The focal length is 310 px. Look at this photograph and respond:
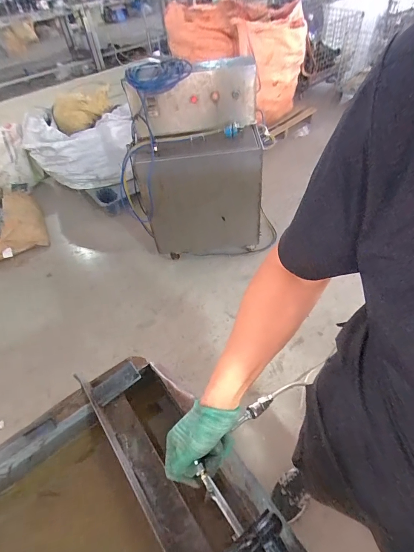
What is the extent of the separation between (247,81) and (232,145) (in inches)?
11.35

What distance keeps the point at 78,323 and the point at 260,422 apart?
1153 millimetres

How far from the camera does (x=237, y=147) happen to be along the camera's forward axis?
147.0cm

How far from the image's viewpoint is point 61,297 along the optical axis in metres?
1.951

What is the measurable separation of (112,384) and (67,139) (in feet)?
7.284

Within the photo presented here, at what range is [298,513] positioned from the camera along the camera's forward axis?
1052mm

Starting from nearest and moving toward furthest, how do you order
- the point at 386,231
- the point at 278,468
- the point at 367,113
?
the point at 367,113 < the point at 386,231 < the point at 278,468

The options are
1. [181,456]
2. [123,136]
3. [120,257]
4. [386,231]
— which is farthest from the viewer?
[123,136]

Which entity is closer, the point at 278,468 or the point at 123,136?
the point at 278,468

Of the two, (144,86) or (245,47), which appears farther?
(245,47)

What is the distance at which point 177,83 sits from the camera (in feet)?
4.559

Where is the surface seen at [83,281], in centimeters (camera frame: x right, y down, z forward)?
(-80.7, 3.8, 200.6)

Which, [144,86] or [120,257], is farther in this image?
[120,257]

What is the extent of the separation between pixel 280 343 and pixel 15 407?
157.1 centimetres

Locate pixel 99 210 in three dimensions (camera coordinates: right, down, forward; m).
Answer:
(-0.823, -0.502, 2.354)

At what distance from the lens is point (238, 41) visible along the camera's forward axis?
2080 millimetres

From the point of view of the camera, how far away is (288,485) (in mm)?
1081

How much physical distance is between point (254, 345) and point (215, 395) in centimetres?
9.1

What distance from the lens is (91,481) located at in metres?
0.685

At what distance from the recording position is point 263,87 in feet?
7.642

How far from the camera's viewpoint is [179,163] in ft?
4.819

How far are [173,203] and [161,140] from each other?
308 millimetres

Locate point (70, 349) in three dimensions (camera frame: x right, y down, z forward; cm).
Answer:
(-75.5, 40.5, 169.0)
